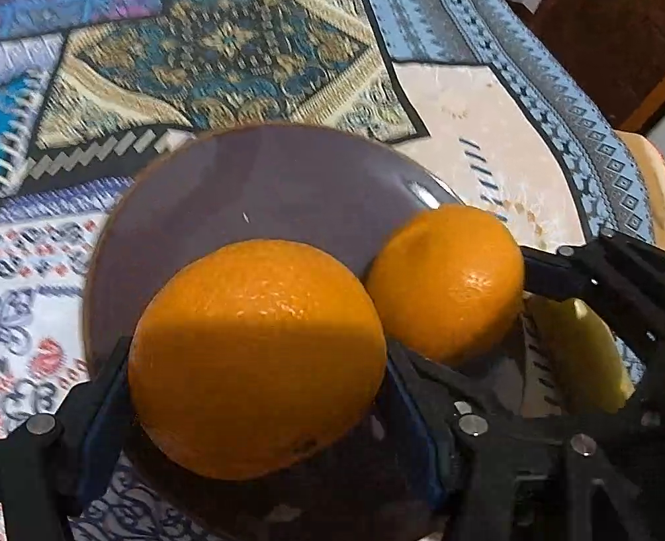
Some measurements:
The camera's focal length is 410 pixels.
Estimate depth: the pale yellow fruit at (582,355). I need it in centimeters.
Approximately 18 cm.
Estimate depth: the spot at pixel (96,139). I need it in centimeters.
Approximately 18 cm.
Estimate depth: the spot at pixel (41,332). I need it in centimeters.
Approximately 13 cm.
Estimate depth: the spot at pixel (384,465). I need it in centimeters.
Approximately 14 cm.
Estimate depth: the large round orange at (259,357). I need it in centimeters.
Approximately 8 cm.
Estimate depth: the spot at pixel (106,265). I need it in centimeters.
Approximately 13 cm.
